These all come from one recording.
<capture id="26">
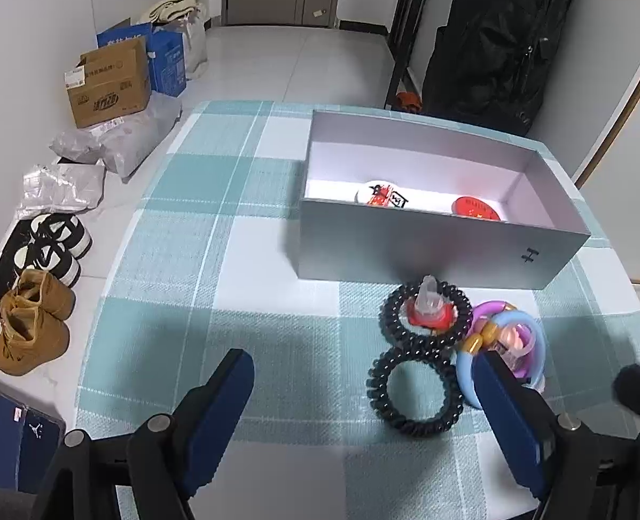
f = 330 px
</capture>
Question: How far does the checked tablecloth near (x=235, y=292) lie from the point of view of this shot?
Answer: 19cm

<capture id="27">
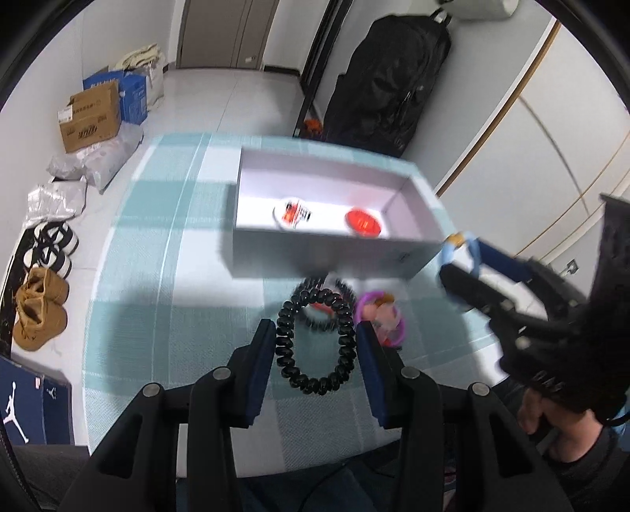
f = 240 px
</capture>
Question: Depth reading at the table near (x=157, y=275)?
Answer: 17cm

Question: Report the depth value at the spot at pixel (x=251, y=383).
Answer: 7cm

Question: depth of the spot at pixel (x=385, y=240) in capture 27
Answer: 18cm

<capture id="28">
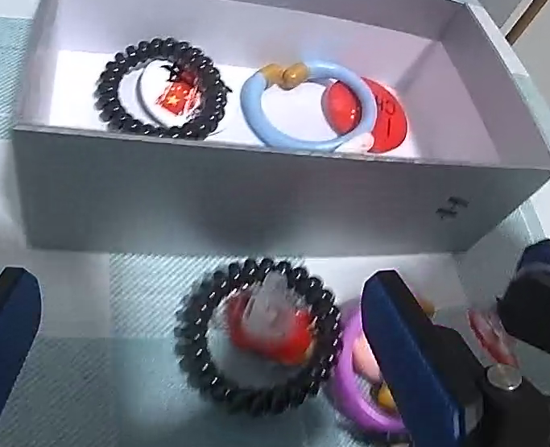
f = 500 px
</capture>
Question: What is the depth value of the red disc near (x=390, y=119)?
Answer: 23cm

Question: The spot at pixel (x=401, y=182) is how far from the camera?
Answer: 14cm

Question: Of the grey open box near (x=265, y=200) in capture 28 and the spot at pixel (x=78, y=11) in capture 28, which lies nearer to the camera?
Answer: the grey open box near (x=265, y=200) in capture 28

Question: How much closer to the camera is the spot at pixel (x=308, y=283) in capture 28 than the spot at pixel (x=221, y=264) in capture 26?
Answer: 4cm

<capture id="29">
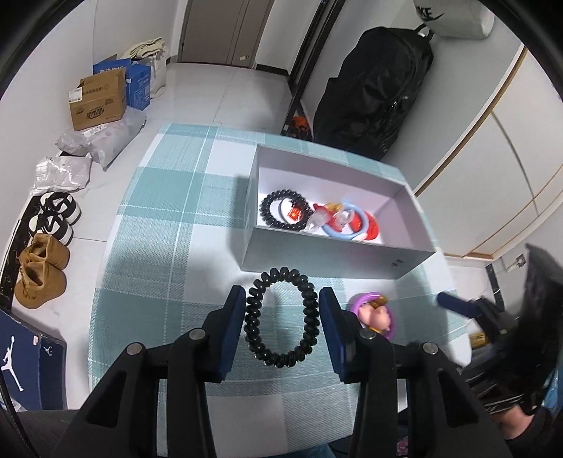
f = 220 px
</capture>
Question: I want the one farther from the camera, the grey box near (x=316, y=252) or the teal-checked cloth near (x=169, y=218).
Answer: the teal-checked cloth

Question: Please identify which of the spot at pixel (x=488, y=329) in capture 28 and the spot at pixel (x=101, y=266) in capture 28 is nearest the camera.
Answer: the spot at pixel (x=488, y=329) in capture 28

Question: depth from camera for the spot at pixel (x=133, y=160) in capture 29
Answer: 72cm

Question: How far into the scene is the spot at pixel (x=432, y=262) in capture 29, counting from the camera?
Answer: 26cm

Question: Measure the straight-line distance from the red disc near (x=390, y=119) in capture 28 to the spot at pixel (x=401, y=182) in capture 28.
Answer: 9cm

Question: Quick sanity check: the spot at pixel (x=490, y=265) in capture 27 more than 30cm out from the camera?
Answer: no

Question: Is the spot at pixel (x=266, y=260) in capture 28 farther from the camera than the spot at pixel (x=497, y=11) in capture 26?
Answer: no

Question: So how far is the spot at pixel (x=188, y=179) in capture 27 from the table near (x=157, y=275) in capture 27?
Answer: 12cm

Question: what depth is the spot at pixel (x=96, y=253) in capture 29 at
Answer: 50cm

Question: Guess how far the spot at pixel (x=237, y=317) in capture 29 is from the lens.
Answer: 10cm

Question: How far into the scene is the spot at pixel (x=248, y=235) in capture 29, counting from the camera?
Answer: 16cm

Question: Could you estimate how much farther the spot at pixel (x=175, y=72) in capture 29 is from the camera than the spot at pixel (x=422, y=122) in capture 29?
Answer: 95cm

